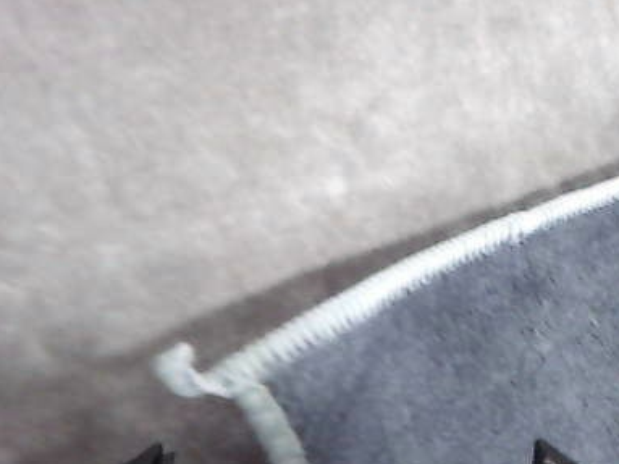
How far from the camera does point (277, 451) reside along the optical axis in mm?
124

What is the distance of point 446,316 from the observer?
177 mm

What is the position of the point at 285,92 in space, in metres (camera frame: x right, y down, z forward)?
(-0.005, -0.032, 0.171)

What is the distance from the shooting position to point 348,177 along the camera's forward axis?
0.174 meters

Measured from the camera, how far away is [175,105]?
0.512ft

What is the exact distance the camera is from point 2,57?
0.462ft

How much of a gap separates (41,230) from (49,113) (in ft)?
0.075

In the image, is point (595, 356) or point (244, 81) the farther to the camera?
point (595, 356)

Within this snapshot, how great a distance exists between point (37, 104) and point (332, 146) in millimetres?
64

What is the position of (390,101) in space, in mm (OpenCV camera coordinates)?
(20, -33, 188)

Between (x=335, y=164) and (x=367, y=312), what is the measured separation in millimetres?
40

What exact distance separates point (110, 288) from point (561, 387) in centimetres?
12.0

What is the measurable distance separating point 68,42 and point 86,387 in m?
0.066

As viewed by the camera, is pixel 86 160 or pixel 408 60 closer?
pixel 86 160

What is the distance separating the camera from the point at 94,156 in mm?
144

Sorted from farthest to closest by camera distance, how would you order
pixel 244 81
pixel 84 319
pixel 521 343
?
pixel 521 343 → pixel 244 81 → pixel 84 319

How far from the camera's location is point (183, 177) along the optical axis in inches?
5.99

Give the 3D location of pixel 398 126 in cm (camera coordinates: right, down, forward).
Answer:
(2.2, -2.6, 18.7)

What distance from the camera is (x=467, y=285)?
183 millimetres

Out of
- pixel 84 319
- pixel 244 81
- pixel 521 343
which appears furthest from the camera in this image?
pixel 521 343

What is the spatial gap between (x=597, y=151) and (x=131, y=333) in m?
0.159

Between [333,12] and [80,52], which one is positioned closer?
[80,52]

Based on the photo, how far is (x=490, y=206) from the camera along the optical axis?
196 mm
